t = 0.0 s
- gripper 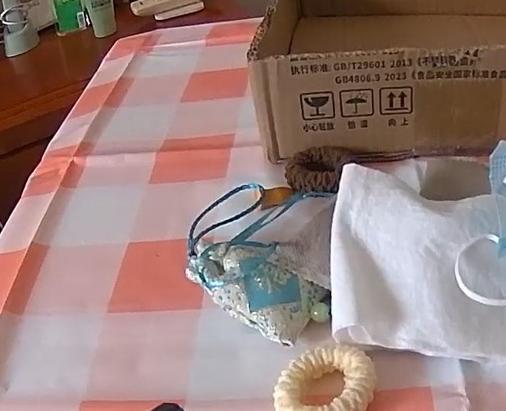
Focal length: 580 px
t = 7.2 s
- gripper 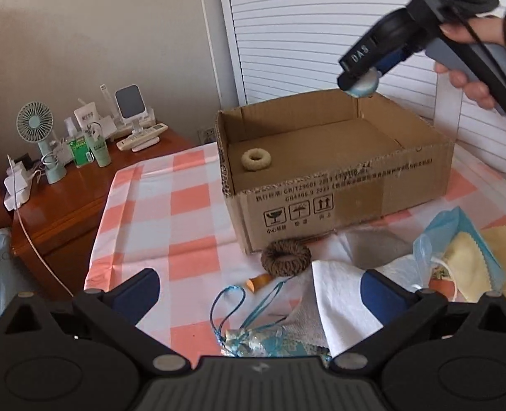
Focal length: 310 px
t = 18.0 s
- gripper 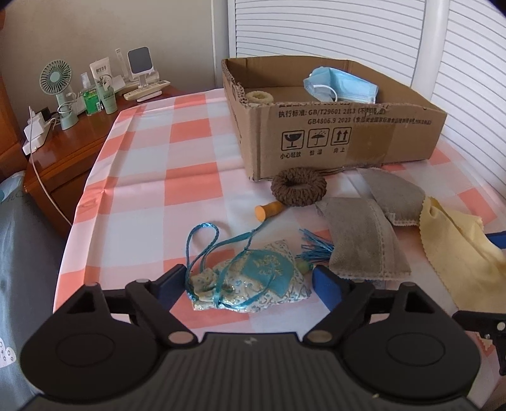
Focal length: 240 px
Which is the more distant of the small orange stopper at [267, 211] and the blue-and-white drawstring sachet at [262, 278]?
the small orange stopper
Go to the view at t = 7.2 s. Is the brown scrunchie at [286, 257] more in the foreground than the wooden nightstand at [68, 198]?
yep
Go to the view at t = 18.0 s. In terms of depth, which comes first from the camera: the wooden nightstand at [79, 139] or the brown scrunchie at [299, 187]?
the brown scrunchie
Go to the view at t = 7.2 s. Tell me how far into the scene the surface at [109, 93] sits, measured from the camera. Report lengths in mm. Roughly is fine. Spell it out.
eight hundred fifty-three millimetres
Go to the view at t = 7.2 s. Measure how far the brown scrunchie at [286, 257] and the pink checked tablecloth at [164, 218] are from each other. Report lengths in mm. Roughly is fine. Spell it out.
one hundred seventy-six millimetres
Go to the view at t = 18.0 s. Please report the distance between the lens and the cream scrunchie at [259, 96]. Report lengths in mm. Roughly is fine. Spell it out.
three hundred fourteen millimetres
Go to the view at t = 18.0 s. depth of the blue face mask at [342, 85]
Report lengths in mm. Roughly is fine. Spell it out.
three hundred nine millimetres
